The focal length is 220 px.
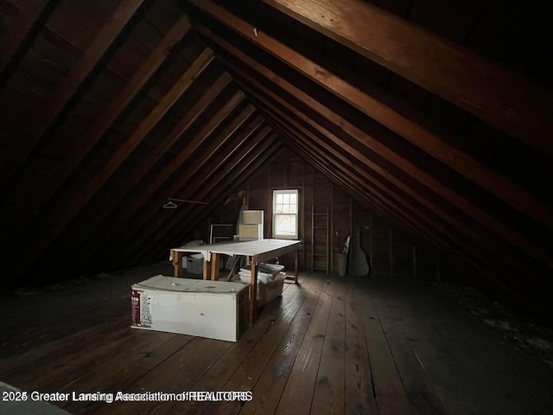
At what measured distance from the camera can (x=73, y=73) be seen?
190 cm

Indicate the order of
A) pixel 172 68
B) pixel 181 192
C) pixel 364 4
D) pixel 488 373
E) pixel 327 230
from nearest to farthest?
pixel 364 4
pixel 488 373
pixel 172 68
pixel 181 192
pixel 327 230

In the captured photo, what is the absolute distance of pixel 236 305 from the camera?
2051 millimetres

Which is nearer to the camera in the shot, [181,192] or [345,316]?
[345,316]

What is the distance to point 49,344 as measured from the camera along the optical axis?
1.95 m

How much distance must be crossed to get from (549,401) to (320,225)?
4.20 meters

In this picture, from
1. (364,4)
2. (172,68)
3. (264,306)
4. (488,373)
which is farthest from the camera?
(264,306)

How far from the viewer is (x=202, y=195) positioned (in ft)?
15.2

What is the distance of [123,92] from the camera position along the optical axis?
225cm

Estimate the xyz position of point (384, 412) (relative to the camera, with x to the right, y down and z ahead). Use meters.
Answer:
(0.62, 1.18, 1.29)

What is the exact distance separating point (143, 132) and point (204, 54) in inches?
44.1

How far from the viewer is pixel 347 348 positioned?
77.7 inches

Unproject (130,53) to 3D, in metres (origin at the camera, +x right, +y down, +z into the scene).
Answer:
(-1.33, -1.40, 2.04)

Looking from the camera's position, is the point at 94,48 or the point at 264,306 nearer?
the point at 94,48

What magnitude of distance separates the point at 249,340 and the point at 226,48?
2631 millimetres

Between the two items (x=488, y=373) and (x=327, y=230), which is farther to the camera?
(x=327, y=230)

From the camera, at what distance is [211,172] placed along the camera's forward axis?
4.05 m

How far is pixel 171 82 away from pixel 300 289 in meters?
3.49

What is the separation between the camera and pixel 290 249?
3521 millimetres

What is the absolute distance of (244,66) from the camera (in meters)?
2.16

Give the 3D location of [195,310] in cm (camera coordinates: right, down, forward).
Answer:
(-77, 98, 213)

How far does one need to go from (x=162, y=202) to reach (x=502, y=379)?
438cm

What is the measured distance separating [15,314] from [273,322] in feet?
9.69
